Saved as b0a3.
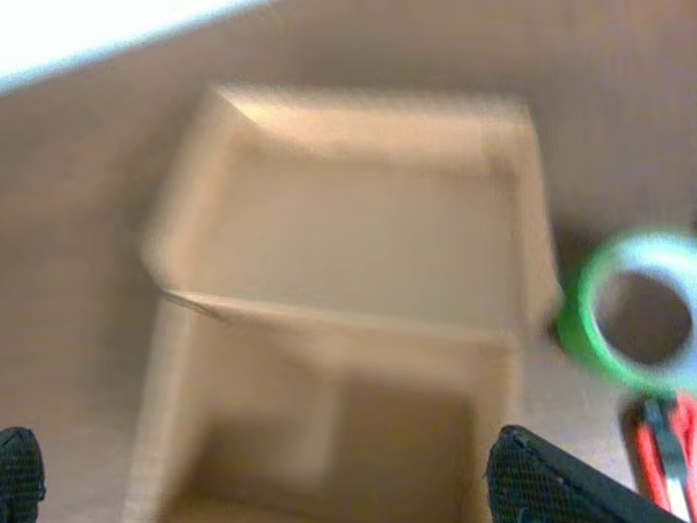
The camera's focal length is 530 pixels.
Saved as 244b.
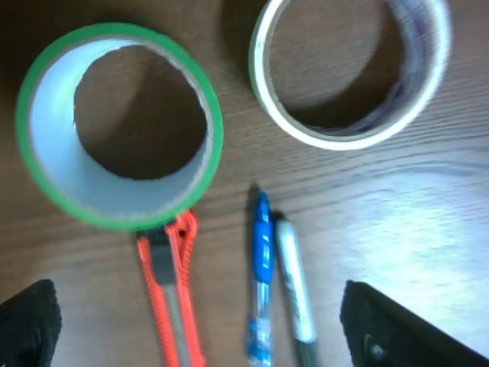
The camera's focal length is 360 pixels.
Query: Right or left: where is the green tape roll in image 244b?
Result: Left
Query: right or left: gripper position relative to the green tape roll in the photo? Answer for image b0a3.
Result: Left
